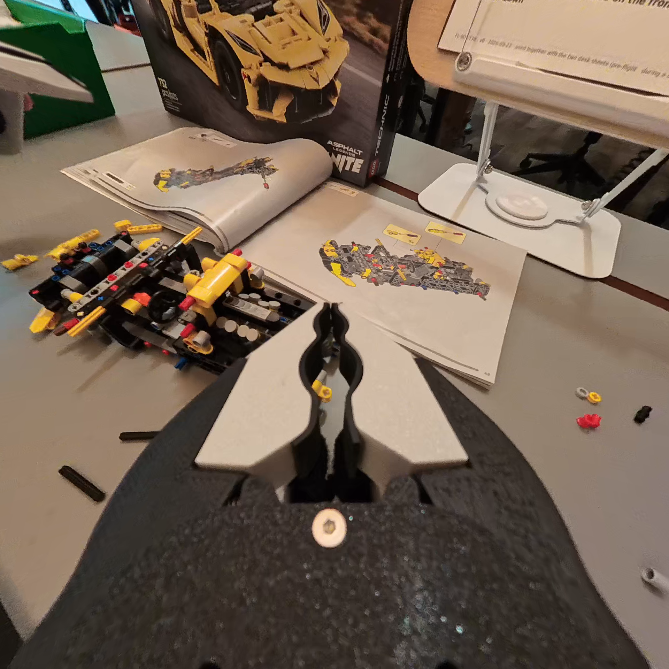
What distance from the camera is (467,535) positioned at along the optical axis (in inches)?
1.91

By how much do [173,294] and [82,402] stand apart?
0.090 m

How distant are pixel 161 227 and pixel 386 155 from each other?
0.290m

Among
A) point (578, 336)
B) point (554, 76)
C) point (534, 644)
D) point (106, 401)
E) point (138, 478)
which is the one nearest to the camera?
point (534, 644)

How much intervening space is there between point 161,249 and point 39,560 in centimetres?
20.8

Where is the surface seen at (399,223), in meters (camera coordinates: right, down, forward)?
(0.076, -0.128, 0.325)

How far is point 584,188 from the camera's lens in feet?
5.621

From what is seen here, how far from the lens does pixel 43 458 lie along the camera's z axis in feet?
0.538

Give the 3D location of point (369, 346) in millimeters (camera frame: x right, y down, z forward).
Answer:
(12, 4, 101)

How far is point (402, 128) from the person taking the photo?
186.1 cm

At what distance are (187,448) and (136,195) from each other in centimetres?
36.8

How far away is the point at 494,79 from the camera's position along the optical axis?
0.746 ft

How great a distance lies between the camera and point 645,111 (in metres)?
0.191

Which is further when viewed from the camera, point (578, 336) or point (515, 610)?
point (578, 336)

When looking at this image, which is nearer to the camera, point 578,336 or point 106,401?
point 106,401

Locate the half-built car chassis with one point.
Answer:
(152, 293)

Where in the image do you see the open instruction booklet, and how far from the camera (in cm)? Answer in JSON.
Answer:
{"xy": [416, 325], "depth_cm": 23.9}

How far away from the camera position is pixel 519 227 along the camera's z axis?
33.6cm

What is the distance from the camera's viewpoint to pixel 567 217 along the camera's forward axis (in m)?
0.349

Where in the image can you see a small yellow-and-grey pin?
[321, 389]
